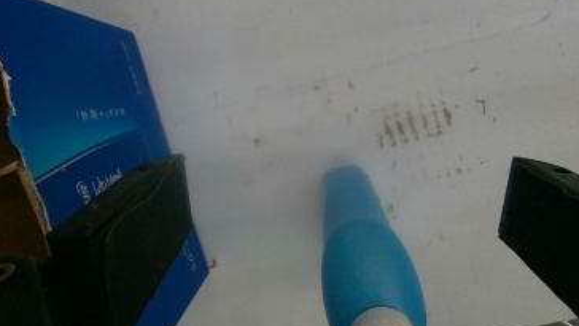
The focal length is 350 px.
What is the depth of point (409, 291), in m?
0.18
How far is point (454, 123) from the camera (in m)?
0.32
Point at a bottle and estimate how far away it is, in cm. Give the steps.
Location: (366, 256)
Edges: (323, 250), (406, 250)
Span in the image = 406 - 323 = 83 px
True span ~ 4.5 cm
Depth = focal length * true span / span in the image = 350 * 4.5 / 83 = 19.0 cm
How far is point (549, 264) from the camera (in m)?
0.08
